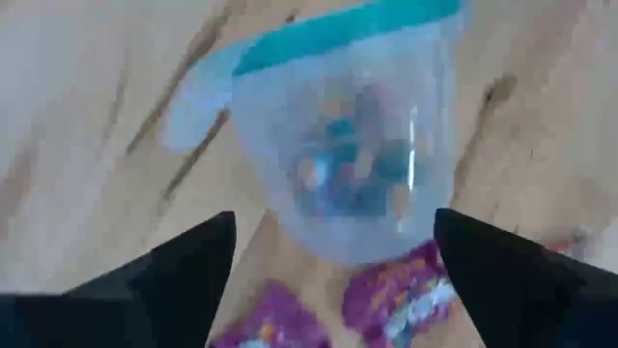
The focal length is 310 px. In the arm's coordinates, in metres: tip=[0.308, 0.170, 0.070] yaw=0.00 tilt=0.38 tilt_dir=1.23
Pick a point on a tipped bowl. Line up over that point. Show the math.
Tipped bowl: pixel (349, 145)
Where the gripper would land: (312, 207)
Offset right in the picture ≈ 0.021 m
Offset up in the picture ≈ 0.035 m
Picture right, in the arm's axes = (cos(yaw), sin(yaw)) = (cos(0.00), sin(0.00)) = (1.000, 0.000)
Picture up, in the arm's axes = (-sin(yaw), cos(yaw)) = (0.000, 1.000)
Move = offset right × picture right + offset up × picture up = 0.021 × (1.000, 0.000) + 0.035 × (0.000, 1.000) = (0.021, 0.035) m
Goal = tip + move = (0.308, 0.170) + (0.021, 0.035) = (0.329, 0.205) m
Length of the move = √(0.021² + 0.035²) = 0.041 m
Lined up already (within 0.02 m)? 0.041 ≥ 0.02, so no
